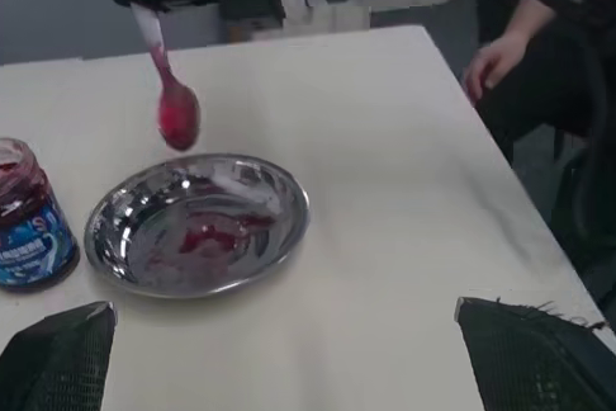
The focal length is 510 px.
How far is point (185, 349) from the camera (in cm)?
27.3
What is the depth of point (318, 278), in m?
0.301
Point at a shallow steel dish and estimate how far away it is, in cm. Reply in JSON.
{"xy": [194, 226], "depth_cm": 33.5}
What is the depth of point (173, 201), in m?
0.351
